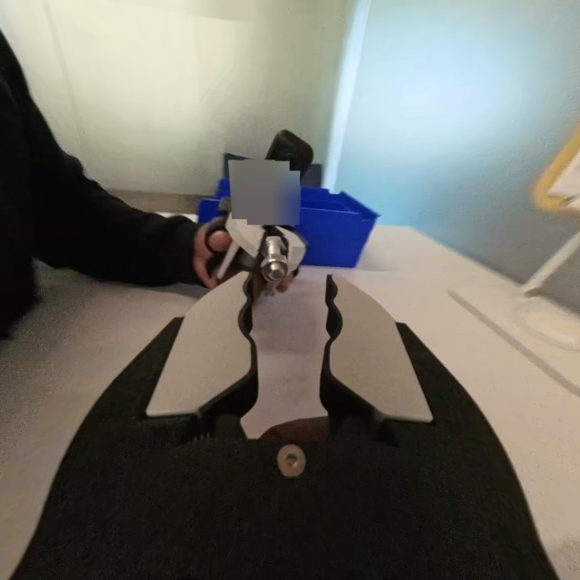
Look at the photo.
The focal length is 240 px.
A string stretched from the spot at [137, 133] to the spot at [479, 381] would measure 144.4 cm.
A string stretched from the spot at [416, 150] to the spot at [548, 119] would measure 33.9 cm.
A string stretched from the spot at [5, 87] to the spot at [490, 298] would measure 63.5 cm.
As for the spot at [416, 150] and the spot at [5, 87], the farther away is the spot at [416, 150].
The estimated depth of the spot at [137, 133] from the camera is 108.5 cm.
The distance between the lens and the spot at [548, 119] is 43.9 cm.
